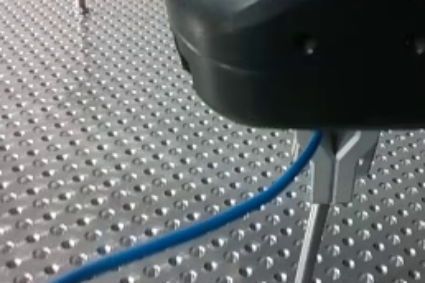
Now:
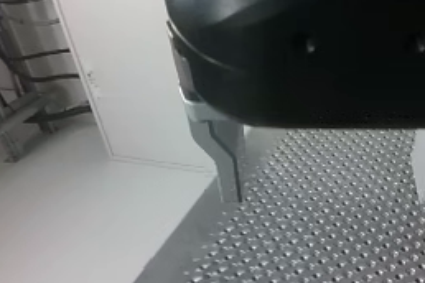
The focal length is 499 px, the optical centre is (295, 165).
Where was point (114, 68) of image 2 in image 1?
out of view
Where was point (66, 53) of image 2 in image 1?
out of view
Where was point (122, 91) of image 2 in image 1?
out of view
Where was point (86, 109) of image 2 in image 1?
out of view
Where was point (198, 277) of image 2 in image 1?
out of view
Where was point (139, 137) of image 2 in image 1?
out of view
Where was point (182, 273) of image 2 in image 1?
out of view
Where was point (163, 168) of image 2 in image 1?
out of view
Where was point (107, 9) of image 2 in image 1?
out of view
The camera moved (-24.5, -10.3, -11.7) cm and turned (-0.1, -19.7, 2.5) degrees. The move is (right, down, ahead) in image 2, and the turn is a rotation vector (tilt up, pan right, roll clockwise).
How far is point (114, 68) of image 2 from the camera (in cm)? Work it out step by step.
Match in image 1: out of view, so can't triangulate
Estimated depth ≈ 171.2 cm
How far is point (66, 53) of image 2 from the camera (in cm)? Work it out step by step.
Match in image 1: out of view, so can't triangulate
Estimated depth ≈ 201.9 cm
